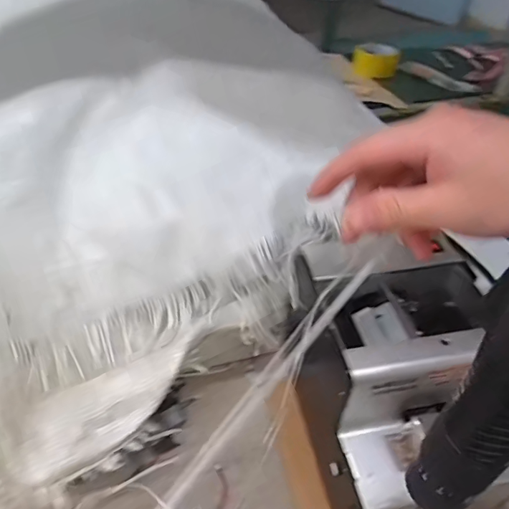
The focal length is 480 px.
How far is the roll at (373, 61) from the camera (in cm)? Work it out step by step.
Edges: (351, 60), (399, 60)
Real span: about 9.9 cm
Span in pixels = 399 - 351 = 48 px
Depth = focal length * real span / span in pixels = 480 * 9.9 / 48 = 99.0 cm
